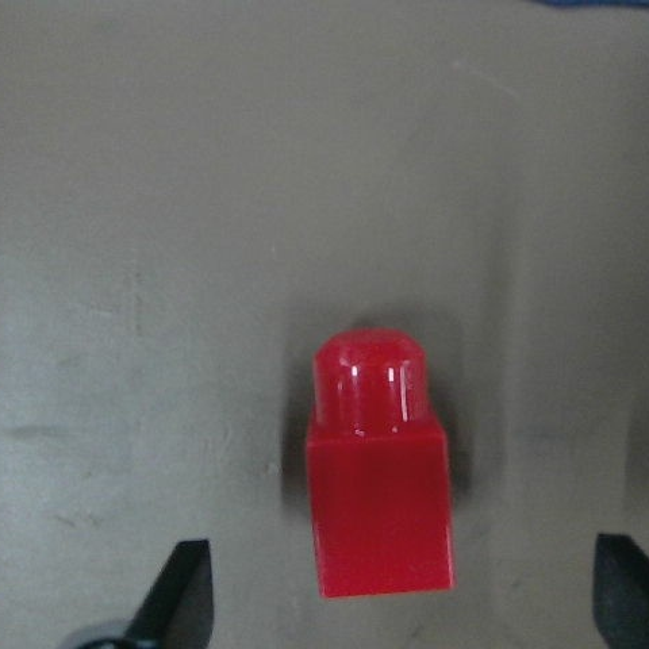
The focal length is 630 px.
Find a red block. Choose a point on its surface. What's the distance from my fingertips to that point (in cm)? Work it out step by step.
Where the fingertips would meet: pixel (399, 551), depth ≈ 16.0 cm
Red block: pixel (379, 465), depth ≈ 13.8 cm
Ahead = object depth - fingertip depth = 13.8 - 16.0 = -2.2 cm
Right of the fingertips ≈ -0.6 cm
Down from the fingertips ≈ -2.7 cm
Straight-line distance = √(ahead² + right² + down²) = √((-2.2)² + (-0.6)² + (-2.7)²) = 3.5 cm
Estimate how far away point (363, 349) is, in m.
0.142
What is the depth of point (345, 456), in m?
0.138
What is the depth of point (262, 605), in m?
0.177
